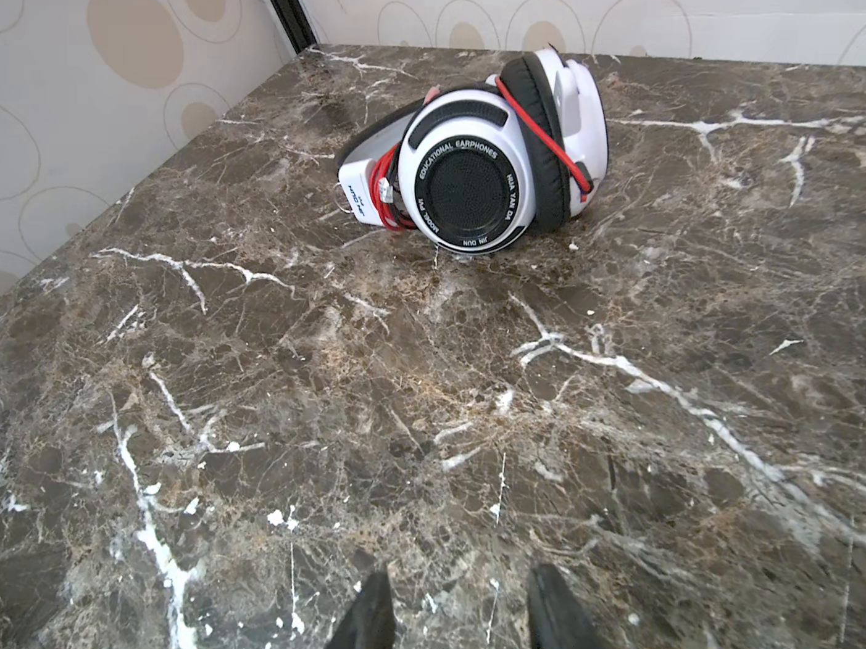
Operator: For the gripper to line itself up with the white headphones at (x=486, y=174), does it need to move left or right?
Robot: right
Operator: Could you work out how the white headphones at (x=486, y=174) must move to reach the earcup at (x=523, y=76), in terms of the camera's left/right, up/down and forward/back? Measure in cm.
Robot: right 2.1; up 4.8; back 1.3
